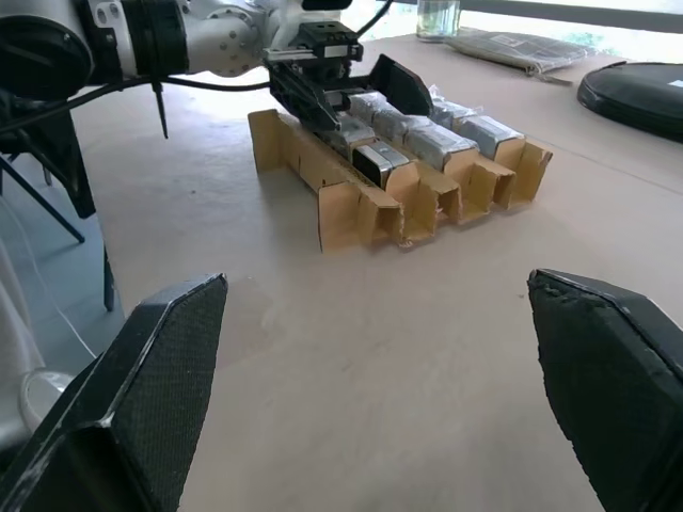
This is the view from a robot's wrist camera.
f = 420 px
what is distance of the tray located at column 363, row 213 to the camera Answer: Estimated at 27.3 centimetres.
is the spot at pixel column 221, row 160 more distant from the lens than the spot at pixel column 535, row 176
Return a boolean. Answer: true
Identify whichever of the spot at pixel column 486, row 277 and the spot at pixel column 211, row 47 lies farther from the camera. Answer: The farther one is the spot at pixel column 211, row 47.
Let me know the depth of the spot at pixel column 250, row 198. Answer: It's about 33.9 centimetres away.
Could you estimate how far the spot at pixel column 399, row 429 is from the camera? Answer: Maybe 17.4 centimetres.
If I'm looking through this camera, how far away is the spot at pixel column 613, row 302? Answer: It's roughly 7.2 centimetres from the lens.
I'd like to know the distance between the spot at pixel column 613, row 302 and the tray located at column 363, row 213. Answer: Close to 20.7 centimetres.
